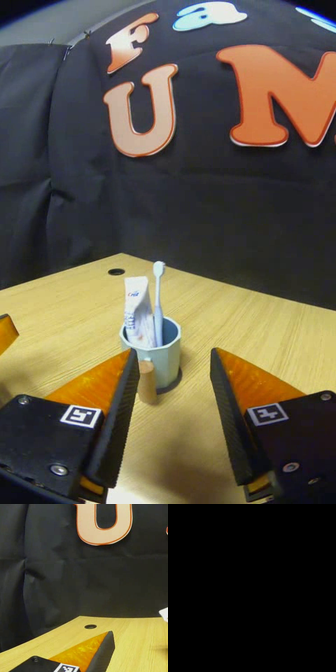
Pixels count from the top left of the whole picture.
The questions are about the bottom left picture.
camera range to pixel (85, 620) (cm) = 74.8
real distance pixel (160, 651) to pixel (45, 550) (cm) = 69.4
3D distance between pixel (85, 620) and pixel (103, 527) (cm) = 52.7
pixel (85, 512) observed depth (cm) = 64.0
